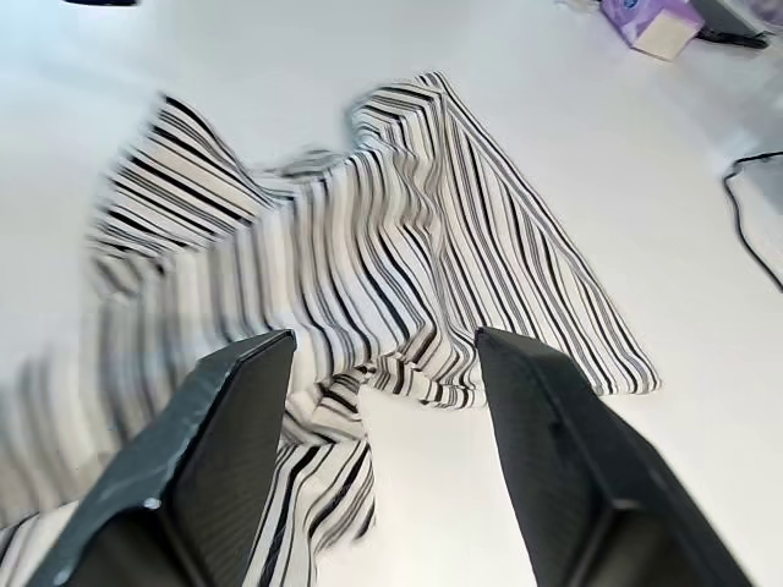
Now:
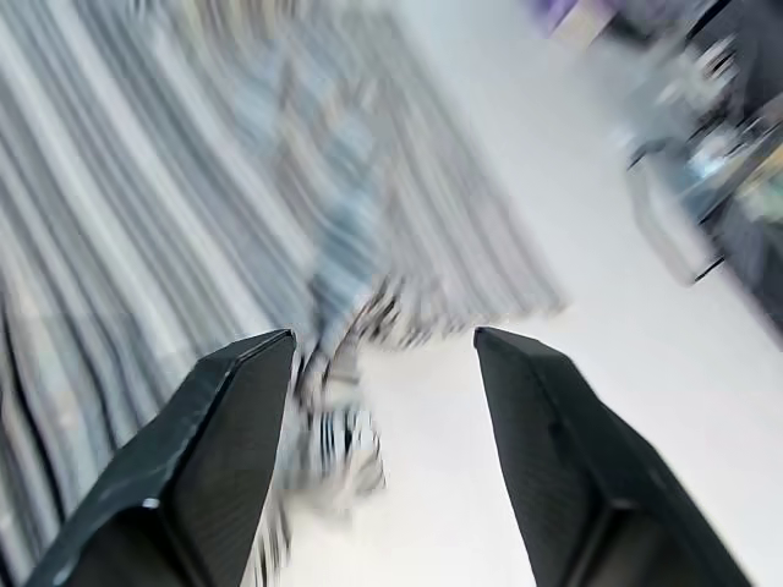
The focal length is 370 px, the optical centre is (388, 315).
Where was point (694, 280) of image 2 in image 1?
out of view
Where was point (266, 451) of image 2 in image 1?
on the gripper
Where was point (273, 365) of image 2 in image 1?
on the gripper
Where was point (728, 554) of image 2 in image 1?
on the gripper
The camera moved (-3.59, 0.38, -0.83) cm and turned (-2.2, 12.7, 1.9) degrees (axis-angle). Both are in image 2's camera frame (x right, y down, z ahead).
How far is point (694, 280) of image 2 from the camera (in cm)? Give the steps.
Same point in image 1: out of view, so can't triangulate
Depth by eye ≈ 43.5 cm
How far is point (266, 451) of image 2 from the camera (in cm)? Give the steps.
Same point in image 1: it moves with the camera, so can't triangulate
Depth by eye ≈ 8.4 cm
